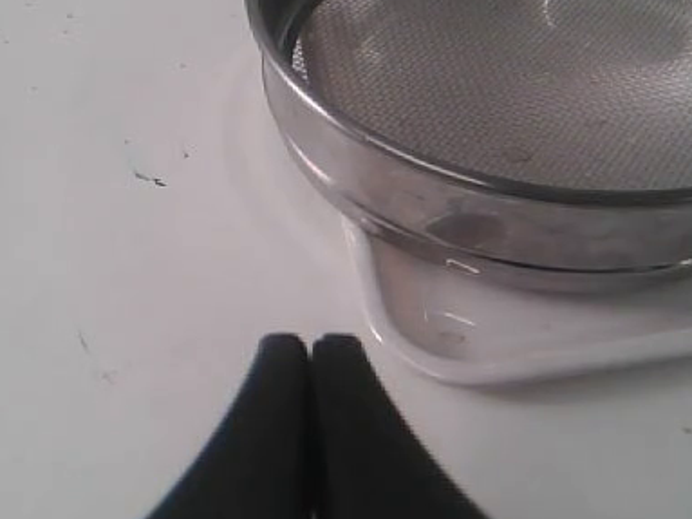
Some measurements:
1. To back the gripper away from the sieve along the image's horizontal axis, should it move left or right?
left
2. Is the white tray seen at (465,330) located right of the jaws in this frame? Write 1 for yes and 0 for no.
1
